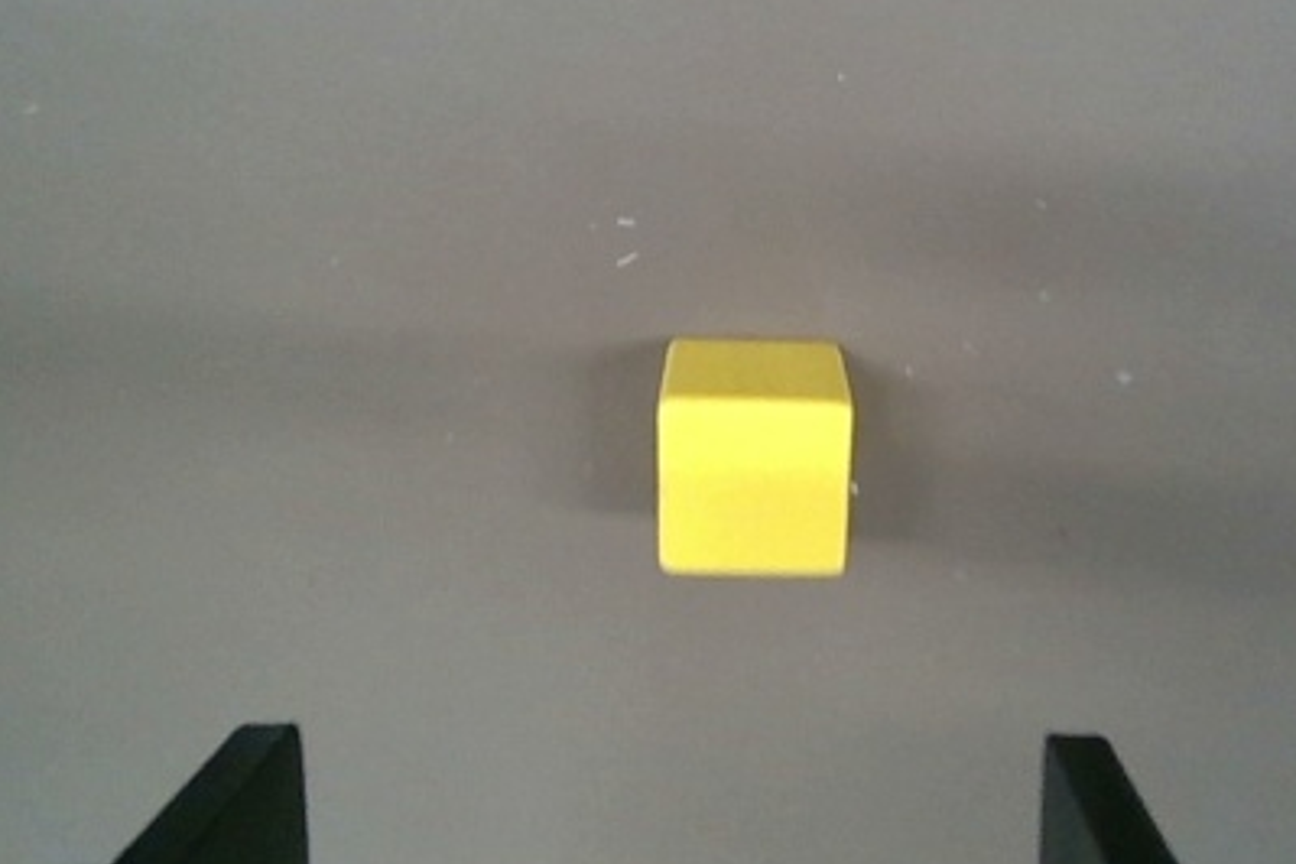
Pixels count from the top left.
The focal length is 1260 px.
Any idea how wide the block at (755,459) is? No need to be exact. Write numbers in words.
Answer: fifty millimetres
How far away does the block at (755,459) sit from the point where this was shot? No need to be exact. Write numbers in words.
Answer: three hundred twenty-two millimetres
